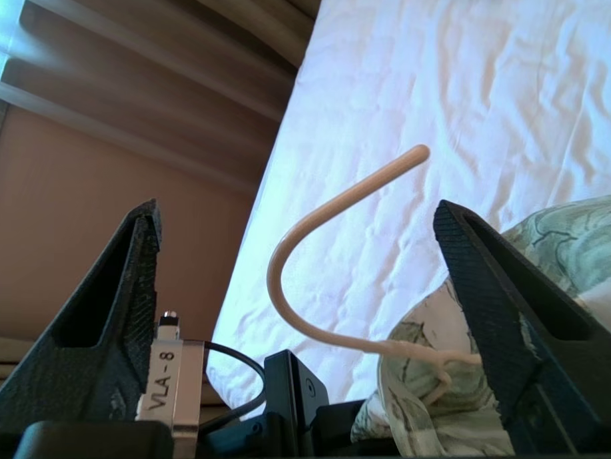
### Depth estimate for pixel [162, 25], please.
136.1 centimetres

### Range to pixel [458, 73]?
63.7 centimetres

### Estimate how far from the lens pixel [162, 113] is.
139.0 centimetres

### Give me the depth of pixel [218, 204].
160.1 centimetres

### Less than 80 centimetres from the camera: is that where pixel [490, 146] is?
Yes

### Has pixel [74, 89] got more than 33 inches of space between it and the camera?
Yes

